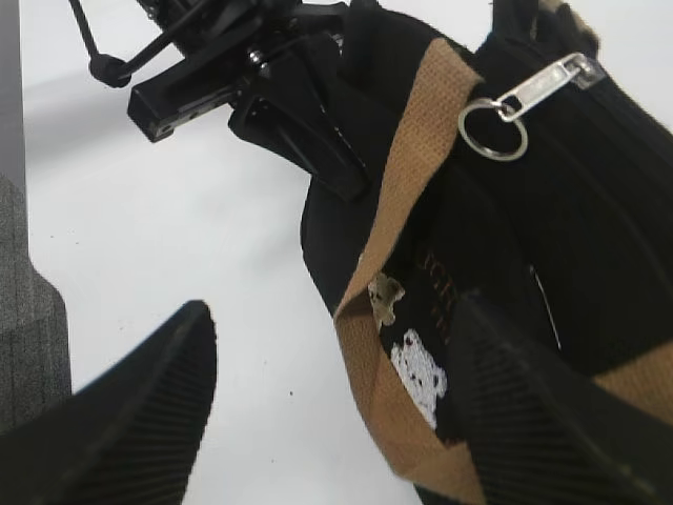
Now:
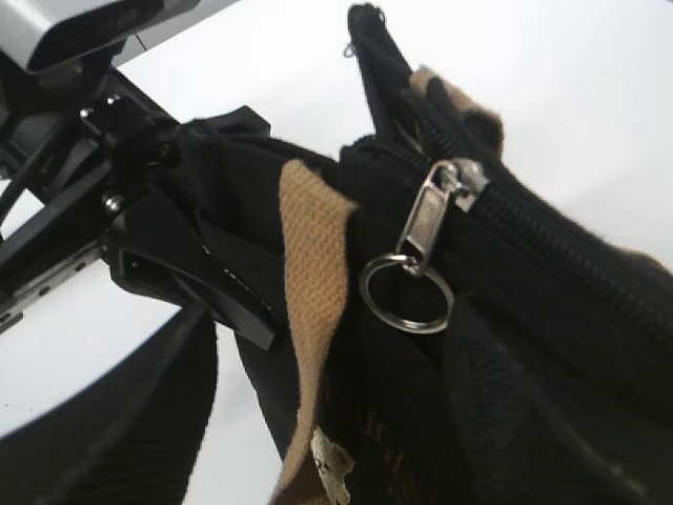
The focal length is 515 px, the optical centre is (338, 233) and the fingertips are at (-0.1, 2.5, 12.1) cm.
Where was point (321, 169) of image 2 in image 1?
[460, 49]
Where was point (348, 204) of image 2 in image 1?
[477, 76]
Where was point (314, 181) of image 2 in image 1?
[455, 55]
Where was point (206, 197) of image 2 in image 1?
[350, 59]
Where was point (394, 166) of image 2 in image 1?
[525, 54]
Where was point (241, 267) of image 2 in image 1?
[351, 126]
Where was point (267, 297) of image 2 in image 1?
[364, 156]
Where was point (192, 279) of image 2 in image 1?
[307, 131]
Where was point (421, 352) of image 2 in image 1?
[492, 205]
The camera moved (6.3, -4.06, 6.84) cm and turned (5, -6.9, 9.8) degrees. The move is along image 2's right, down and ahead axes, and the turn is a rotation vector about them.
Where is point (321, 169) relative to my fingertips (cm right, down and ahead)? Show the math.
Match in image 1: (460, 49)
Lens distortion: small
Without the rotation = (460, 49) rotated by (-5, 6.9, -9.8) degrees = (493, 70)
Shift in x = 493 − 321 = 172 px
Pixels from centre = 493 − 338 = 155 px
Depth = (focal length × move right − pixels from centre × move ahead) ÷ shift = (515 × 6.3 − 155 × 6.84) ÷ 172 = (3244.5 − 1060.2) ÷ 172 = 2184.3 ÷ 172 = 12.7 cm
Right of the camera = (x − centre x) × depth ÷ focal length = (321 − 338) × 12.7 ÷ 515 = -0.4 cm
Down from the camera = (y − centre y) × depth ÷ focal length = (169 − 233) × 12.7 ÷ 515 = -1.6 cm
From the fingertips = (right, down, depth) − fingertips = (-0.4, -1.6, 12.7) − (-0.1, 2.5, 12.1) = (-0.3, -4.1, 0.6) cm
Between the fingers? no
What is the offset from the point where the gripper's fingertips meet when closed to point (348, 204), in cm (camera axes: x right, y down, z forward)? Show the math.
Match in image 1: (477, 76)
Lens distortion: small
Without the rotation = (477, 76) rotated by (-5, 6.9, -9.8) degrees = (516, 92)
Shift in x = 516 − 348 = 168 px
Pixels from centre = 516 − 338 = 178 px
Depth = (focal length × move right − pixels from centre × move ahead) ÷ shift = (515 × 6.3 − 178 × 6.84) ÷ 168 = (3244.5 − 1217.52) ÷ 168 = 2026.98 ÷ 168 = 12.1 cm
Right of the camera = (x − centre x) × depth ÷ focal length = (348 − 338) × 12.1 ÷ 515 = 0.2 cm
Down from the camera = (y − centre y) × depth ÷ focal length = (204 − 233) × 12.1 ÷ 515 = -0.7 cm
From the fingertips = (right, down, depth) − fingertips = (0.2, -0.7, 12.1) − (-0.1, 2.5, 12.1) = (0.3, -3.2, 0.0) cm
Between the fingers? no
